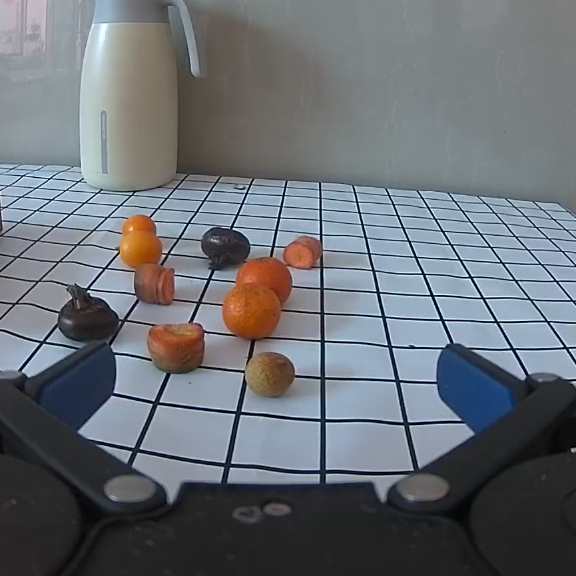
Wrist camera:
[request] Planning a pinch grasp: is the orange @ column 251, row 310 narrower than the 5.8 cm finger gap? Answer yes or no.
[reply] Yes
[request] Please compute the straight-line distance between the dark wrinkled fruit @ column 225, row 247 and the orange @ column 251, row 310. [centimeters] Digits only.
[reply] 11
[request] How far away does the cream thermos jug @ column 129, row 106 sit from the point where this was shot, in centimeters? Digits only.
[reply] 58
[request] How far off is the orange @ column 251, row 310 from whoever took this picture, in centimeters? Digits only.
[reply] 32
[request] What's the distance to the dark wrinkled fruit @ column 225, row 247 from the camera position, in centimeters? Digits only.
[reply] 43
